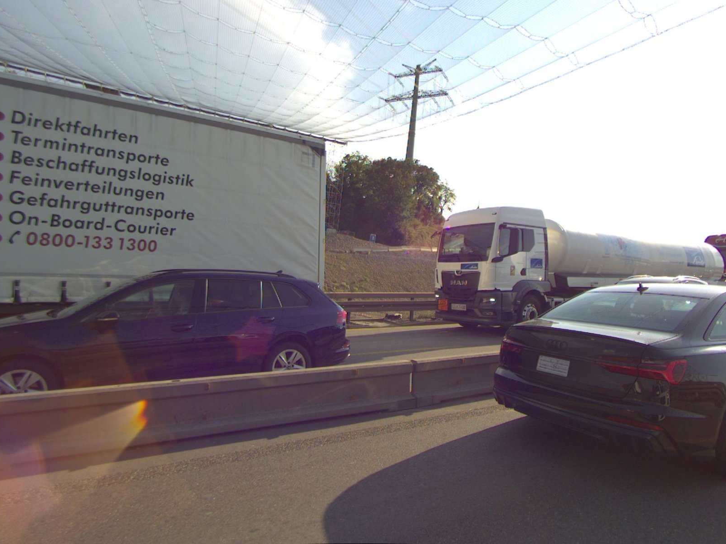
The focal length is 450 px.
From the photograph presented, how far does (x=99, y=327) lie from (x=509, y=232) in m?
9.23

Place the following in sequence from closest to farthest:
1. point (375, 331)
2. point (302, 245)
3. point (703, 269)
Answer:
point (302, 245)
point (375, 331)
point (703, 269)

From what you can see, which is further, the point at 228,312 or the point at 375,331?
the point at 375,331

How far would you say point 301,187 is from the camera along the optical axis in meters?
8.46

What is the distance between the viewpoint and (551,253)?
13.1 m

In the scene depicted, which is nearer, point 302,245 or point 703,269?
point 302,245

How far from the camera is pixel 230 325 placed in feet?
16.5

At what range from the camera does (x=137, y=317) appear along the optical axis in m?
4.66

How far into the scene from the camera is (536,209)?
40.2ft

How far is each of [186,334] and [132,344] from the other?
0.52m

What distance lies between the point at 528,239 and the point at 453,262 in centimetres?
204

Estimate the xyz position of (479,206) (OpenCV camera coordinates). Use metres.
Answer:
(3.07, -1.64, 11.78)

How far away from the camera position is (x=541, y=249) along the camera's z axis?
40.0ft

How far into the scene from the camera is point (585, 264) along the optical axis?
1381 centimetres

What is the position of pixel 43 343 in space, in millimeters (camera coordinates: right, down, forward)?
(-3007, 651, 4196)

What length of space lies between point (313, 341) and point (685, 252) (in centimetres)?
1716

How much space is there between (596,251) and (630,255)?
184 centimetres

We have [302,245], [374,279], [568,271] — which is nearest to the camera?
[302,245]

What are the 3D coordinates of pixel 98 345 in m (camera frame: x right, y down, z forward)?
(-2.65, 0.71, 4.47)

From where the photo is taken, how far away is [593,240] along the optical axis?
45.4 feet

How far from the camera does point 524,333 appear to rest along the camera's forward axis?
3.22 meters

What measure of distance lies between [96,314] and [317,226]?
4672mm

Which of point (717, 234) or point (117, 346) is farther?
point (717, 234)
